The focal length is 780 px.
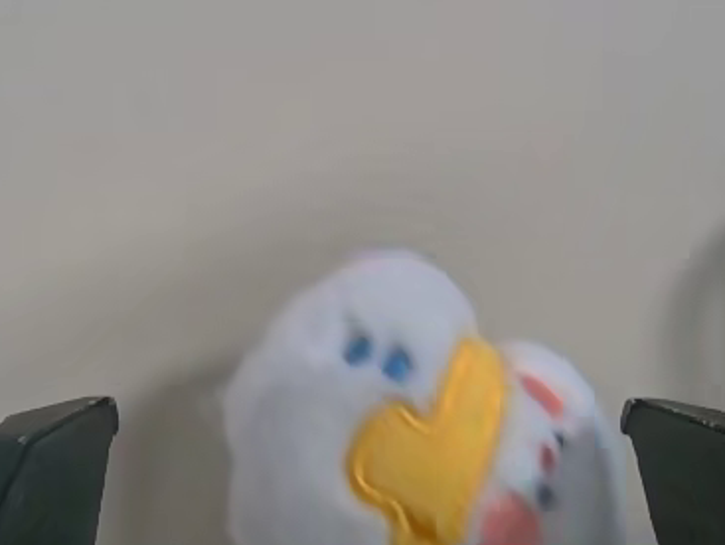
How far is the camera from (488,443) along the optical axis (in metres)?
0.107

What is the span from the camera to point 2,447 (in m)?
0.072

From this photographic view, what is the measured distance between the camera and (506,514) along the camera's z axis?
0.103 metres

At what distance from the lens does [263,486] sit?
104mm

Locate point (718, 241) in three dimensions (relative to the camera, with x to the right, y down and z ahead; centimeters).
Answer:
(7.9, -0.6, 18.0)

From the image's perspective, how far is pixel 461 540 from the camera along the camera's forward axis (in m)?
0.101

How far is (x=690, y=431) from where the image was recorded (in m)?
0.092

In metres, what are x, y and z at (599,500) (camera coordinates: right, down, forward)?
(0.033, 0.032, 0.110)

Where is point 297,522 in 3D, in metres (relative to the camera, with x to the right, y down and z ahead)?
(-0.009, 0.033, 0.101)

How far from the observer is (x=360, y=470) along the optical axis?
0.102 meters

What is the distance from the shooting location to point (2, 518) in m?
0.063

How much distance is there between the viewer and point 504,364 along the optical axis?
0.385ft
